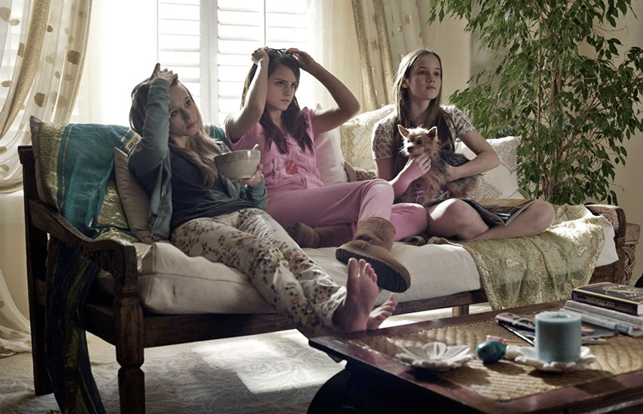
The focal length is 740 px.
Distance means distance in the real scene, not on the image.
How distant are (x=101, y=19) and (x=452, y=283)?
6.20 ft

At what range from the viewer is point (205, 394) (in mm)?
2311

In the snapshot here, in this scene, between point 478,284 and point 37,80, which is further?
point 37,80

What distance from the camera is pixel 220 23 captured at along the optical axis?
3451 mm

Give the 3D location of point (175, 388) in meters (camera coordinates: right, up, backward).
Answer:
(-0.47, -0.58, -2.38)

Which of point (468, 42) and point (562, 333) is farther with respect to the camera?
point (468, 42)

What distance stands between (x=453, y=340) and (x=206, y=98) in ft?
7.34

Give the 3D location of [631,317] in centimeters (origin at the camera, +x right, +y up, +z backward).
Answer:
(68, -24, -163)

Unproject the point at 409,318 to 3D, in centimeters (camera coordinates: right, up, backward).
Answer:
(40, -50, -334)

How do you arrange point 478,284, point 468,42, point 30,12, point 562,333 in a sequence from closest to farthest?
point 562,333 → point 478,284 → point 30,12 → point 468,42

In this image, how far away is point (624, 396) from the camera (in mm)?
1247

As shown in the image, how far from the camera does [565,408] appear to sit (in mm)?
1180

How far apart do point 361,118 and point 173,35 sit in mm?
968

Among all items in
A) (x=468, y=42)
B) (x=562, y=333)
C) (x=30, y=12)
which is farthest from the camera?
(x=468, y=42)

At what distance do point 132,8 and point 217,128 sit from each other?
93 cm

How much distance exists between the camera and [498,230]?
2.54 metres

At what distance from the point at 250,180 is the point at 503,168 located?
1231 millimetres

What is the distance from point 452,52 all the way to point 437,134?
52.2 inches

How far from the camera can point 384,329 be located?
164 centimetres

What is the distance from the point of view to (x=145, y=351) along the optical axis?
281 centimetres

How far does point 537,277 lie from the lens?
249 centimetres

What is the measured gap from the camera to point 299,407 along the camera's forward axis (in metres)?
2.16

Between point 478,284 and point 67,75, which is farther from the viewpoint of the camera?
point 67,75
